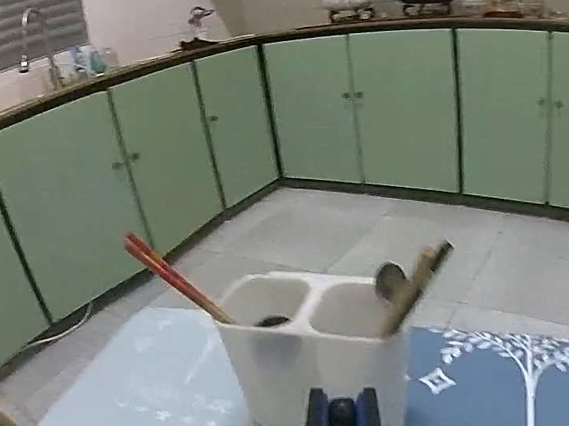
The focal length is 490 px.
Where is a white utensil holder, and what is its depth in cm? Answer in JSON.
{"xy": [328, 344], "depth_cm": 34.5}
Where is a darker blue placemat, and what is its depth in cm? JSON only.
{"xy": [530, 424], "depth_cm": 39.4}
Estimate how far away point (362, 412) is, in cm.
11.2
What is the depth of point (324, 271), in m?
1.691
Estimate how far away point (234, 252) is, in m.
1.894
